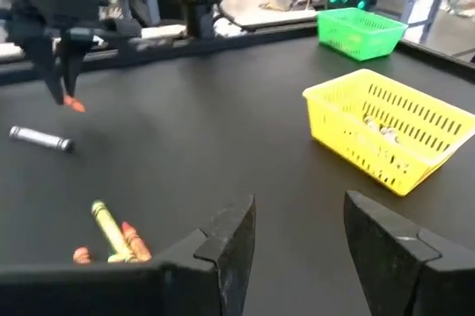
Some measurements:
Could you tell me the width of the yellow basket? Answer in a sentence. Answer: The breadth of the yellow basket is about 5.8 inches.
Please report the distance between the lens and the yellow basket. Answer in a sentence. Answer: The camera depth at the yellow basket is 12.5 inches.
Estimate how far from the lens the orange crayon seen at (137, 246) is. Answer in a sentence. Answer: Judging by eye, the orange crayon seen at (137, 246) is 8.5 inches from the camera.
